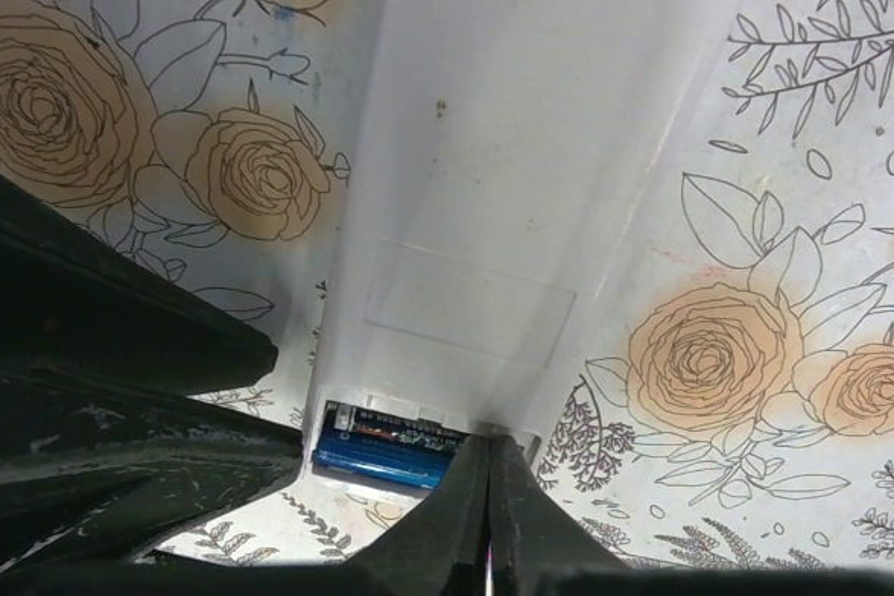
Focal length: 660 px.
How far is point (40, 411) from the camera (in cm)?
8.3
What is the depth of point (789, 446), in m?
0.165
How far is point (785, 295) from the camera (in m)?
0.144
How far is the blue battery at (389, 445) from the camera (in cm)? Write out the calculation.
Actual size ≈ 1.5 cm
Edge pixels: (382, 480), (396, 417)
Apparent size = √((396 - 382)² + (480 - 417)²) = 65 px
Distance from the camera = focal length × actual size / apparent size = 660 × 1.5 / 65 = 15.2 cm
